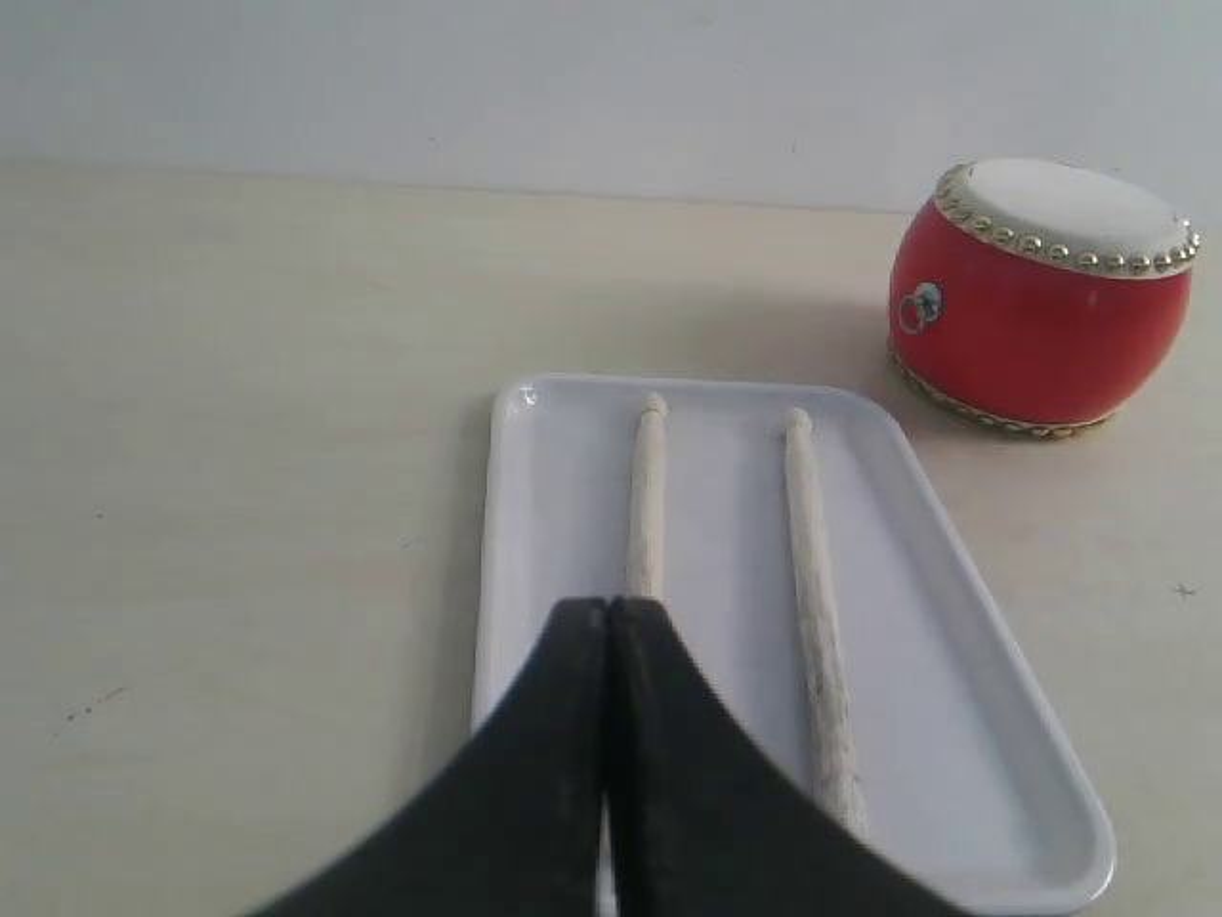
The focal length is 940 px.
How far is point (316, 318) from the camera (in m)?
0.501
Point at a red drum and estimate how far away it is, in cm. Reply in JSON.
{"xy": [1041, 291], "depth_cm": 42.7}
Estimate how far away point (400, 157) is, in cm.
64.0
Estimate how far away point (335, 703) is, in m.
0.310
